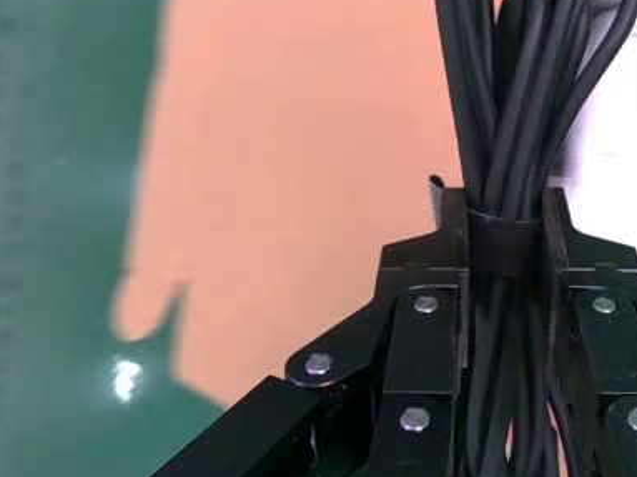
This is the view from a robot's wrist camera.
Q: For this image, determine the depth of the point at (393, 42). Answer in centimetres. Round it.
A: Around 34 centimetres
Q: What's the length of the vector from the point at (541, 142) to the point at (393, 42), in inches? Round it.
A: Around 8 inches
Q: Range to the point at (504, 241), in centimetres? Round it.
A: Around 15 centimetres
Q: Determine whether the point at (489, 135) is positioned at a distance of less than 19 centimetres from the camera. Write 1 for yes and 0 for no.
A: 1
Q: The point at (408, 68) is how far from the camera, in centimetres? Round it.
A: Around 33 centimetres
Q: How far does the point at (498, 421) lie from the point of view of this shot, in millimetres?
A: Around 156 millimetres
